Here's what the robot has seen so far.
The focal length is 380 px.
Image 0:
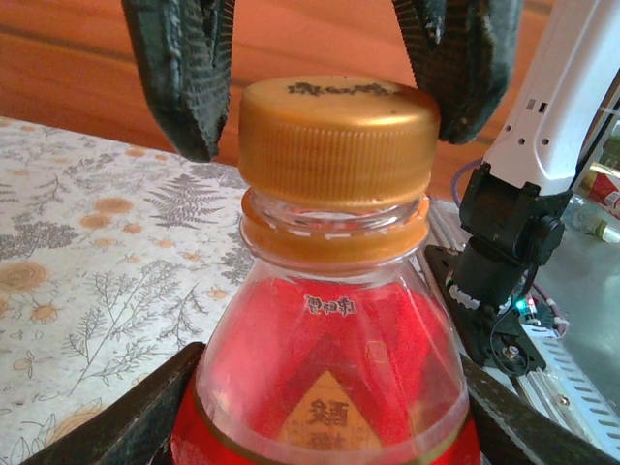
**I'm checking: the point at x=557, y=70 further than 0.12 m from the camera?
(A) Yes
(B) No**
(A) Yes

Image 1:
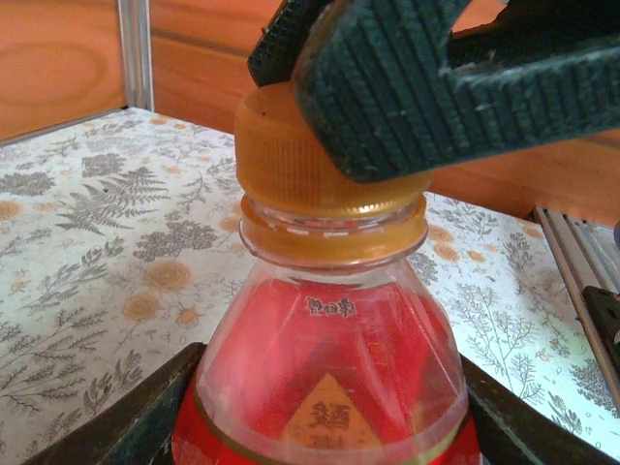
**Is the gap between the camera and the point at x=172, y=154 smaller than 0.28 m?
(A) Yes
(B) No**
(B) No

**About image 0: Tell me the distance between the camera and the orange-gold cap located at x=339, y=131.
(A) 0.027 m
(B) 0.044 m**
(B) 0.044 m

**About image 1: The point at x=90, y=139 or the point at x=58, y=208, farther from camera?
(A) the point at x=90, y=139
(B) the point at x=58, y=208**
(A) the point at x=90, y=139

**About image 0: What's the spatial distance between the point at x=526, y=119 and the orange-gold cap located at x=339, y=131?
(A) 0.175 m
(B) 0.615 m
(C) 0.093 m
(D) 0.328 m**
(D) 0.328 m

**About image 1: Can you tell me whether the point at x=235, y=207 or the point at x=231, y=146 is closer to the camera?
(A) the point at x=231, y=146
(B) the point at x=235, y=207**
(B) the point at x=235, y=207

